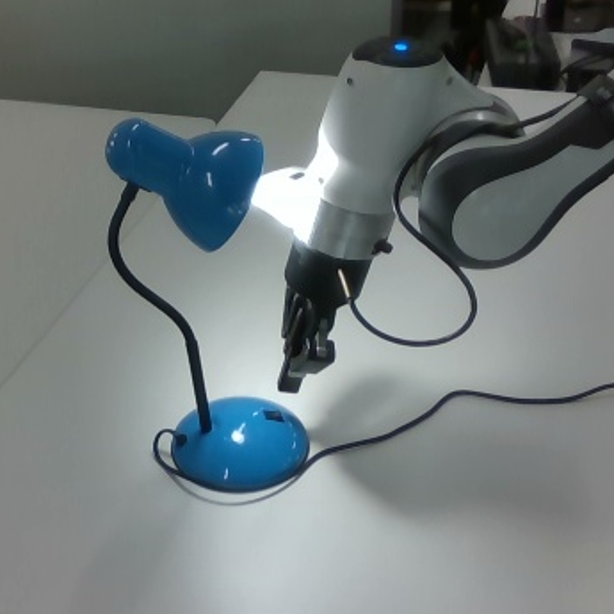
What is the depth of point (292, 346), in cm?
103.3
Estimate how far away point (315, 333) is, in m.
0.996
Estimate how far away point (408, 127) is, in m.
0.870
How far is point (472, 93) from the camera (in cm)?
88.2
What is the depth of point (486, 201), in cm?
81.1
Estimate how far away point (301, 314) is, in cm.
100.8
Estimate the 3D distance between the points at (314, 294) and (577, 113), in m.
0.278
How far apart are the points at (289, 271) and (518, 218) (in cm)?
23.6
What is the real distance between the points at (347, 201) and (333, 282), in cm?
8.3
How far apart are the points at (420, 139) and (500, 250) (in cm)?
12.4
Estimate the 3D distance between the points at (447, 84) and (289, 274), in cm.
21.9
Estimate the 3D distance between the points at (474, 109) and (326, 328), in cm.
23.2
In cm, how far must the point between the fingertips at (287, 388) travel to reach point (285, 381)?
1.9
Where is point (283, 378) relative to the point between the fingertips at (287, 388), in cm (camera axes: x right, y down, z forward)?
-0.5, -1.1, -1.8
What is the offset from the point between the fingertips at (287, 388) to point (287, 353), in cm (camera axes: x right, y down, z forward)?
-0.3, -3.5, -3.2
